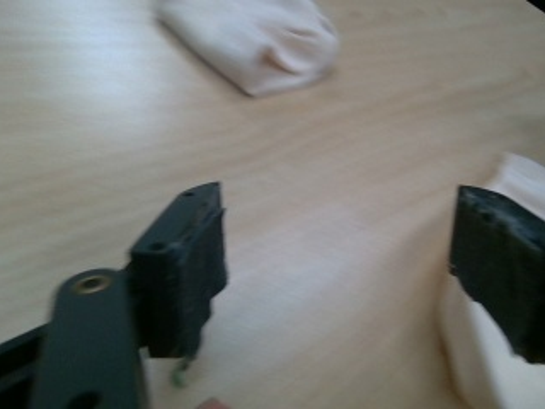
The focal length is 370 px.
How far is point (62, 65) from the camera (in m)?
0.168
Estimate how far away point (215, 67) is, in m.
0.195
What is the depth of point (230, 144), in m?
0.169
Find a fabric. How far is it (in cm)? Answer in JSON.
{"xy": [268, 41], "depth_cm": 18.9}
